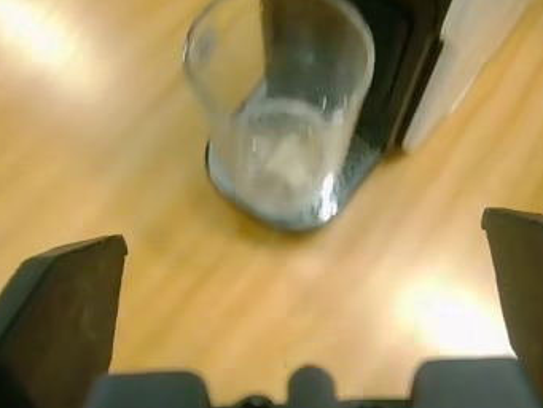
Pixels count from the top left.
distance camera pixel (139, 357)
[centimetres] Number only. 24.4
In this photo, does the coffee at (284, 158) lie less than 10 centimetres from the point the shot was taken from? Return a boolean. false
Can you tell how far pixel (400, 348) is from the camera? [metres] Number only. 0.244
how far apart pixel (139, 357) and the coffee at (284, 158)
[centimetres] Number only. 13.0
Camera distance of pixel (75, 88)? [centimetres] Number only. 31.8
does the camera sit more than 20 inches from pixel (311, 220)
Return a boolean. false
